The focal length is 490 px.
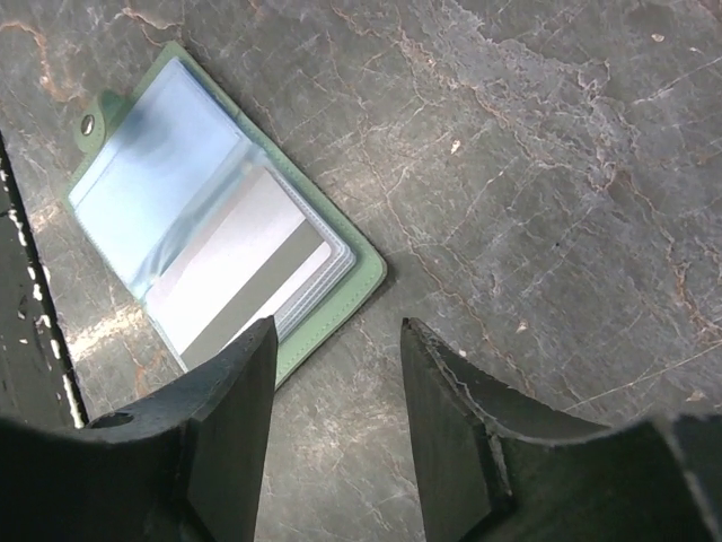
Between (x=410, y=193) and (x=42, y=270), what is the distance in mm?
210

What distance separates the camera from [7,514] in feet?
0.112

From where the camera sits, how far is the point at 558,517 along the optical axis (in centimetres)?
4.9

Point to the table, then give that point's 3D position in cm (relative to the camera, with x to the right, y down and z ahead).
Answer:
(601, 203), at (8.4, -2.4, 17.4)

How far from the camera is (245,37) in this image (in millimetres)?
223

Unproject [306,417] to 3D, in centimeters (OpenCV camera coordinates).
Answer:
(-2.4, 6.3, 20.8)

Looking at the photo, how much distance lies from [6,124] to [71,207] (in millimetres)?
85

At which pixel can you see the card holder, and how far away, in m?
(149, 186), 0.227 m

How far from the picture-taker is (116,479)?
4.7 cm

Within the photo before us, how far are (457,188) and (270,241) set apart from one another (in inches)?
3.07

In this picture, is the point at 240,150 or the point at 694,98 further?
the point at 240,150

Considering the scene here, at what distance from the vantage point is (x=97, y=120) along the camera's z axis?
0.802 feet

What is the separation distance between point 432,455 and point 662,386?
11.2cm

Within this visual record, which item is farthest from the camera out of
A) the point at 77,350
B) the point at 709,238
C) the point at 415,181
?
the point at 77,350

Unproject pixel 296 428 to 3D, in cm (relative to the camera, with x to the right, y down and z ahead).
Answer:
(-2.8, 6.8, 21.0)

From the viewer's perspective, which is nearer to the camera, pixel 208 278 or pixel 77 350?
pixel 208 278

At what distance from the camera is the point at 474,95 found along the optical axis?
18.9cm

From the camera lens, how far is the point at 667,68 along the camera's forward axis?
0.168m

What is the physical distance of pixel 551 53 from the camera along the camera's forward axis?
0.180 metres
